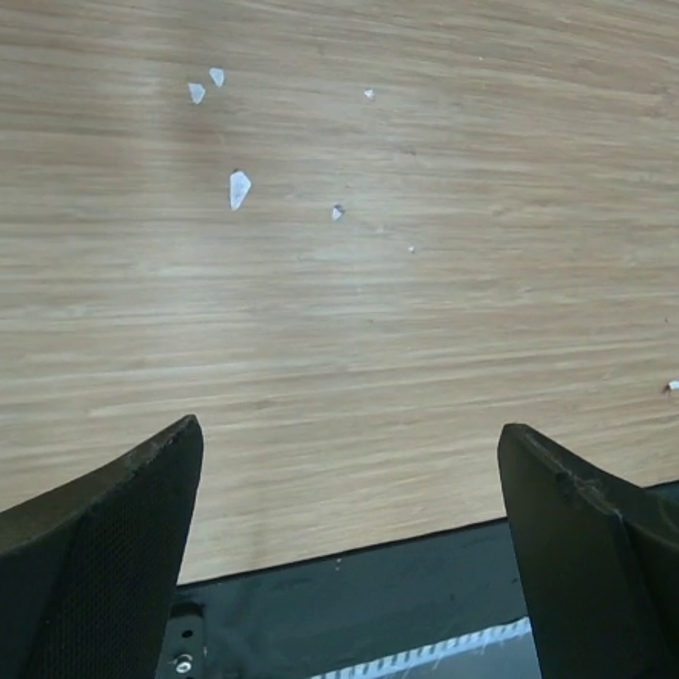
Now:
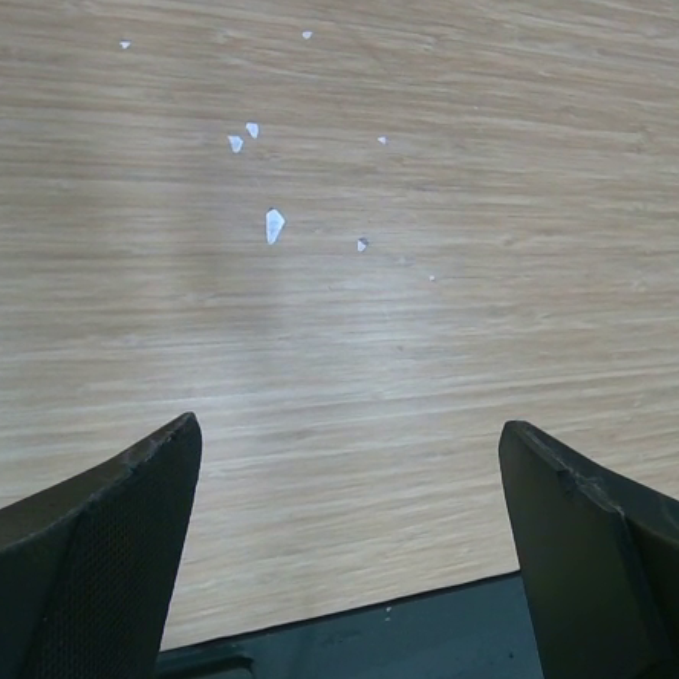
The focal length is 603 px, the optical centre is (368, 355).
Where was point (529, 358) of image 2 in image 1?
[505, 332]
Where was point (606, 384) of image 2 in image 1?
[579, 358]
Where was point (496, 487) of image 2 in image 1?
[455, 453]
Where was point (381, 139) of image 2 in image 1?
[368, 93]
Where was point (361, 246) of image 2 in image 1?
[336, 214]
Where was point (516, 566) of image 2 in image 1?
[466, 523]
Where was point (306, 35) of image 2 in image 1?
out of view
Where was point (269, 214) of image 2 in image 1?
[234, 177]
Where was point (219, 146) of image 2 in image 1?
[176, 95]
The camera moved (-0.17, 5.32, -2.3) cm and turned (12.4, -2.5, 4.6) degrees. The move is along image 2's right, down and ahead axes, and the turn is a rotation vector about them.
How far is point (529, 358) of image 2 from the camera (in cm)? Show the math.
In image 1: (505, 332)
Lens distortion: small
Corrected for the turn = (505, 332) rotated by (-12.4, 2.5, -4.6) degrees = (538, 452)
Disparity in y = 452 − 358 = 94 px
Pixels from centre = 452 − 355 = 97 px
Depth = (focal length × move down − pixels from centre × move ahead) ÷ disparity = (603 × 5.32 − 97 × (-2.3)) ÷ 94 = (3207.96 − (-223.1)) ÷ 94 = 3431.06 ÷ 94 = 36.5 cm
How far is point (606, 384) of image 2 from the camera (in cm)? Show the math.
In image 1: (579, 358)
Lens distortion: small
Corrected for the turn = (579, 358) rotated by (-12.4, 2.5, -4.6) degrees = (619, 473)
Disparity in y = 473 − 384 = 89 px
Pixels from centre = 473 − 355 = 118 px
Depth = (focal length × move down − pixels from centre × move ahead) ÷ disparity = (603 × 5.32 − 118 × (-2.3)) ÷ 89 = (3207.96 − (-271.4)) ÷ 89 = 3479.36 ÷ 89 = 39.1 cm
